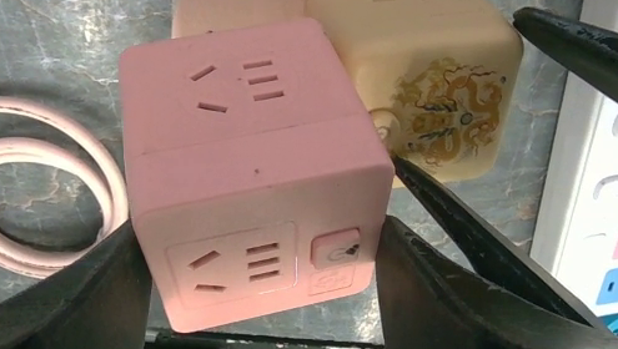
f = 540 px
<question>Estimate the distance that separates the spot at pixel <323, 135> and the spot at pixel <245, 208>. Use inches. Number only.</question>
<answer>1.0</answer>
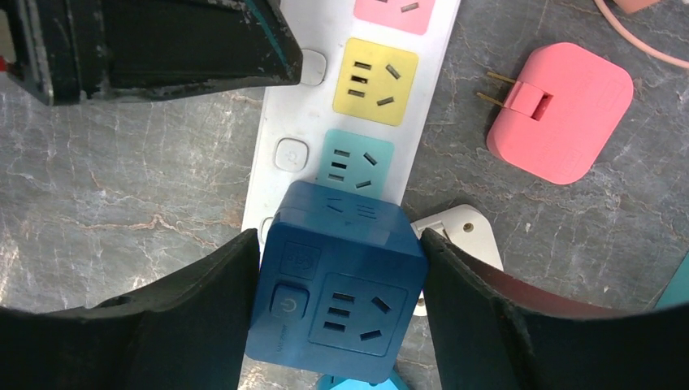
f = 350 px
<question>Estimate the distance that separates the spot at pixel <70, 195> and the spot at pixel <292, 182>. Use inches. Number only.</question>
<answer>5.6</answer>
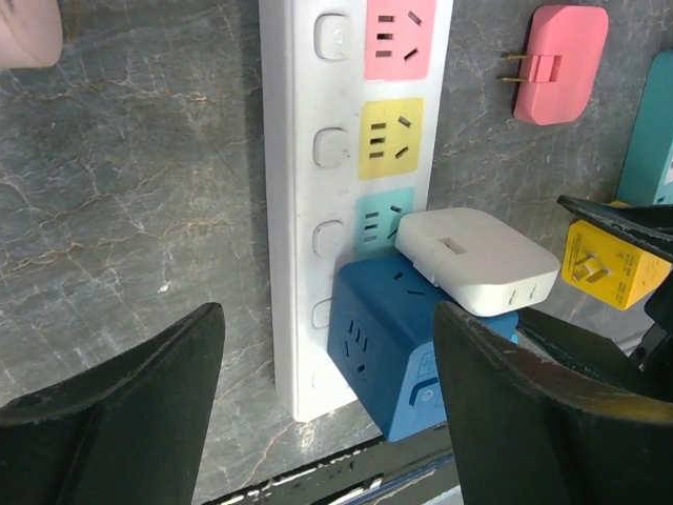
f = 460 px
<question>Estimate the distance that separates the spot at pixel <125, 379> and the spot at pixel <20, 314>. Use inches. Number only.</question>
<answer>5.2</answer>
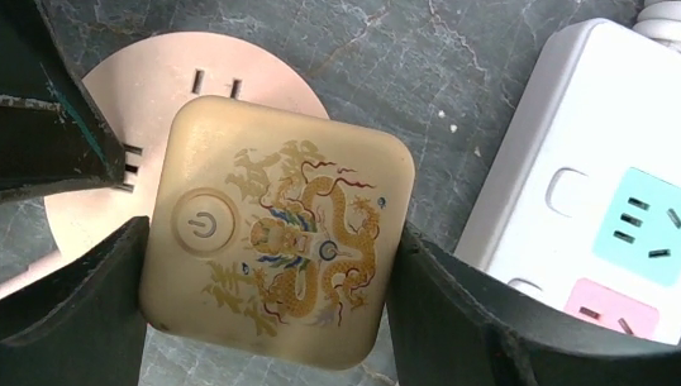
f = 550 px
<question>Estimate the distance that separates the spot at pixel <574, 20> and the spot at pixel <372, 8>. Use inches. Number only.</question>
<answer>3.2</answer>
